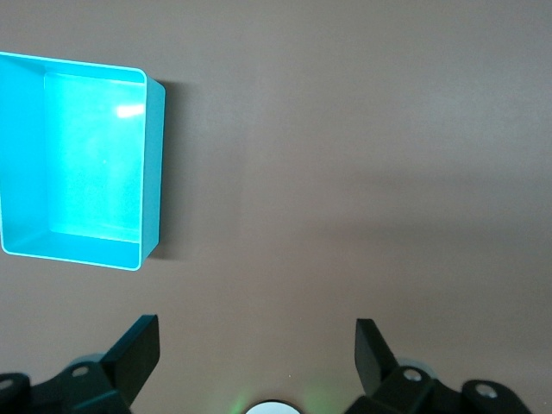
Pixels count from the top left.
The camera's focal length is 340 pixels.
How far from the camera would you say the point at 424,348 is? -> 26.9 in from the camera.
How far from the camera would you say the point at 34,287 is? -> 27.0 in from the camera.
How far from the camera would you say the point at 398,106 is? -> 22.9 in from the camera.
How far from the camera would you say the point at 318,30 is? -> 22.1 in from the camera.
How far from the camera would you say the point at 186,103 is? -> 23.4 in from the camera.
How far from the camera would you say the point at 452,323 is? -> 26.3 in from the camera.
